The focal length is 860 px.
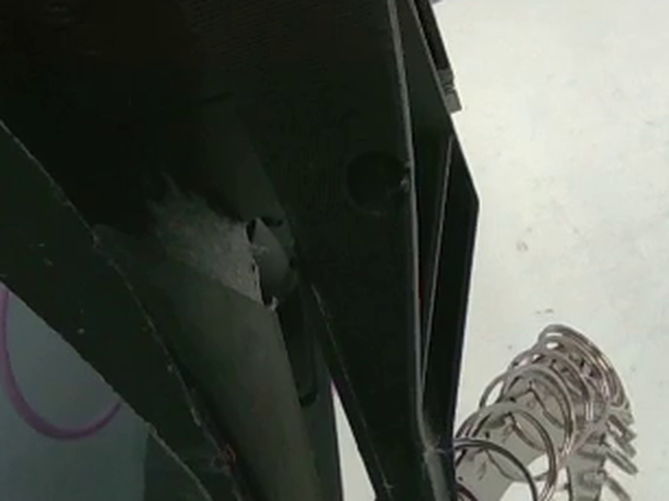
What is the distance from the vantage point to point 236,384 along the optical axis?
0.130 meters

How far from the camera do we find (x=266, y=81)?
0.096 metres

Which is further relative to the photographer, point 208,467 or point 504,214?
point 504,214

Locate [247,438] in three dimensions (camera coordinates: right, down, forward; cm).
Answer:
(-1.3, 2.8, 13.2)

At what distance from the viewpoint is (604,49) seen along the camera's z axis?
1.939 feet

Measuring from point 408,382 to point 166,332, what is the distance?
3.4 cm

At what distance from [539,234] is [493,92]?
138 millimetres

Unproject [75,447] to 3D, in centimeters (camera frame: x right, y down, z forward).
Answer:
(-17.4, 13.2, 59.1)

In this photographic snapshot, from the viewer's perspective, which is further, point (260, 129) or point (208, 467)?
point (208, 467)

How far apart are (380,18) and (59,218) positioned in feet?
0.152

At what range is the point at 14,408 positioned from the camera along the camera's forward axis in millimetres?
642

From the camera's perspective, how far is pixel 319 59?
0.094 meters

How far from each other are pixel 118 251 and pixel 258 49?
0.035m

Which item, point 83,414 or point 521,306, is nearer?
point 521,306

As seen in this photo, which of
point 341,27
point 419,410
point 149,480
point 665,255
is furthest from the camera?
point 149,480

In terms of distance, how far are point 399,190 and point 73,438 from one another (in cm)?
54.2

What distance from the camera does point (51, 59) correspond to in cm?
10.5

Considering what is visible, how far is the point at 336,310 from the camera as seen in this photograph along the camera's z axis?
0.115 m

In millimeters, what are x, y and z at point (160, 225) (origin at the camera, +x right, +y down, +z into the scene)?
(-24, -4, 119)

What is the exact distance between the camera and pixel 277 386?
14.4 centimetres

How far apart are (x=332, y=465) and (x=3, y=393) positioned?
0.992ft

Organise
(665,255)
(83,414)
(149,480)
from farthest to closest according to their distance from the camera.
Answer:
(83,414)
(149,480)
(665,255)

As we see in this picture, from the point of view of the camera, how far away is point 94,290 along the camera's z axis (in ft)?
0.374
